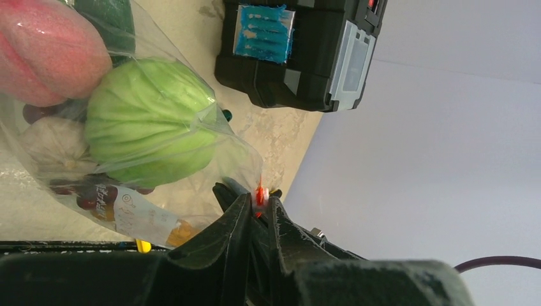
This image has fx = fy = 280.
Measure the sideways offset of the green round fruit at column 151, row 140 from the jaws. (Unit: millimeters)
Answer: left 74 mm
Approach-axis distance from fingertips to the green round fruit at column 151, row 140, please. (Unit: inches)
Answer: 1.9 in
